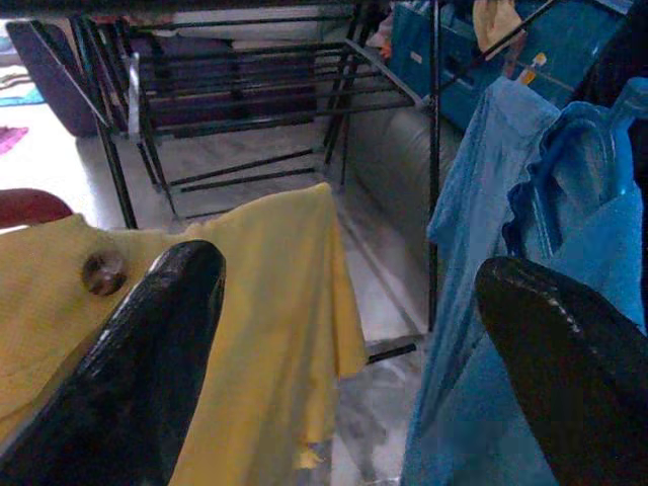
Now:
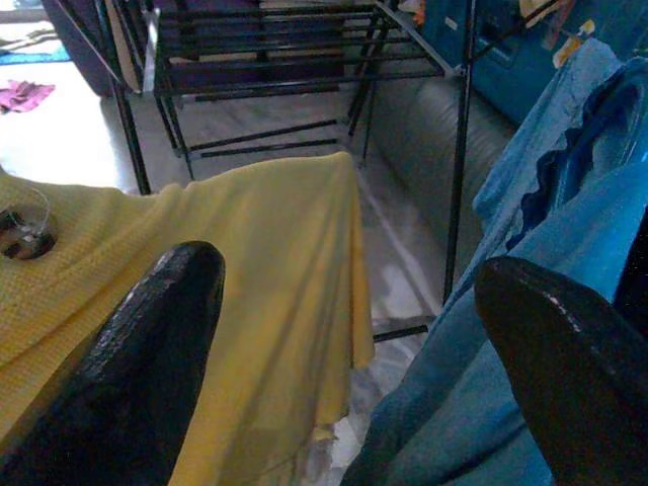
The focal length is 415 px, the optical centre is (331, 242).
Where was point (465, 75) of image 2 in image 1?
[433, 104]
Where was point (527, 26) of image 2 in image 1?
[486, 59]
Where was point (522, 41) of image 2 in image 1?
[483, 72]
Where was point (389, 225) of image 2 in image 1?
[369, 247]
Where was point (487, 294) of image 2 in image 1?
on the gripper
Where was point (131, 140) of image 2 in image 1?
[118, 179]
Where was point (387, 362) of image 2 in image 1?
[380, 385]
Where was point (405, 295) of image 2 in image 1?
[391, 315]
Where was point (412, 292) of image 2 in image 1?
[397, 312]
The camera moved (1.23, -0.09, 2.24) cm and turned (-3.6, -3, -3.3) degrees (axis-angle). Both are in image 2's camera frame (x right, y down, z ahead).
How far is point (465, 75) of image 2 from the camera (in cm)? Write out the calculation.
In image 1: (433, 104)
Lens distortion: small
With the camera's turn undone = (433, 104) rotated by (3.6, 3, 3.3) degrees = (468, 79)
Shift in y = 79 − 75 = 4 px, too small to triangulate
Estimated depth ≈ 68.1 cm
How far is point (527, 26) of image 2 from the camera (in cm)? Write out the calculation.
In image 1: (486, 59)
Lens distortion: small
With the camera's turn undone = (486, 59) rotated by (3.6, 3, 3.3) degrees = (528, 33)
Shift in y = 33 − 26 = 7 px, too small to triangulate
Estimated depth ≈ 63.8 cm
